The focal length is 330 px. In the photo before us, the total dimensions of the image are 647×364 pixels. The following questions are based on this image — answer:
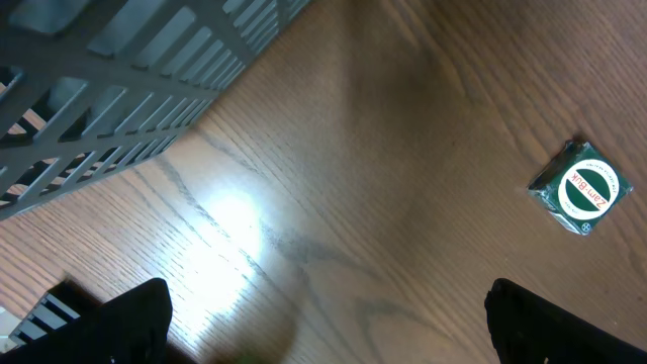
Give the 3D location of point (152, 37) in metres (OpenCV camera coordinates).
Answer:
(-0.059, -0.049, 0.111)

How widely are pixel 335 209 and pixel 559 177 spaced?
0.21 m

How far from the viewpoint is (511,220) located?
1.064 feet

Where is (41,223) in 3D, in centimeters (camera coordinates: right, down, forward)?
(-26.7, 3.9, 30.5)

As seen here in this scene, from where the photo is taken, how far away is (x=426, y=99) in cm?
30.2

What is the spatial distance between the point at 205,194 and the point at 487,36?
0.974ft

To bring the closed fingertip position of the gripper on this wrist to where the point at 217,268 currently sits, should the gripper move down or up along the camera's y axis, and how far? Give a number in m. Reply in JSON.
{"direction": "down", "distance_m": 0.050}

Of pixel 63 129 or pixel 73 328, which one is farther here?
pixel 63 129

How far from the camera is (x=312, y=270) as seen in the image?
32.4 cm

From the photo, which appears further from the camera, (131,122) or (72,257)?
(72,257)

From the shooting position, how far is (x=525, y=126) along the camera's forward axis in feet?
1.02

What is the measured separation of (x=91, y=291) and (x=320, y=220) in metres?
0.23

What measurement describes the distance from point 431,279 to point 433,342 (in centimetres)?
7.0

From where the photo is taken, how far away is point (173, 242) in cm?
31.3

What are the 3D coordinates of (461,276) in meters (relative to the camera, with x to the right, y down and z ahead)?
(0.137, 0.095, 0.331)

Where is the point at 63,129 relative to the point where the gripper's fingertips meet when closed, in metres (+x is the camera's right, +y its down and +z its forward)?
(-0.094, -0.053, 0.022)

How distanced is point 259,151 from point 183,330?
19.7 centimetres

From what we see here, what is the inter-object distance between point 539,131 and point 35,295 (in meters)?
0.51

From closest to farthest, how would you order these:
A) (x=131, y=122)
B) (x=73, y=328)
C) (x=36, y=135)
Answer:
(x=73, y=328) → (x=36, y=135) → (x=131, y=122)

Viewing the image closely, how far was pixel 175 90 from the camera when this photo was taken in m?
0.18

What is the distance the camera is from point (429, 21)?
0.956ft

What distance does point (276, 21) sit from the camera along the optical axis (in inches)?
8.50

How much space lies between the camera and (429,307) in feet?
1.10

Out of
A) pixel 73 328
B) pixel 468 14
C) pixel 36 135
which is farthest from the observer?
pixel 468 14

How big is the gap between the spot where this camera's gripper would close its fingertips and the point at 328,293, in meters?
0.24

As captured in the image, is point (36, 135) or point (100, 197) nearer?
point (36, 135)

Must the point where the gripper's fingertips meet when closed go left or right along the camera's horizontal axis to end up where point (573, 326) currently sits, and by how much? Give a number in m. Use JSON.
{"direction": "right", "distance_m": 0.051}
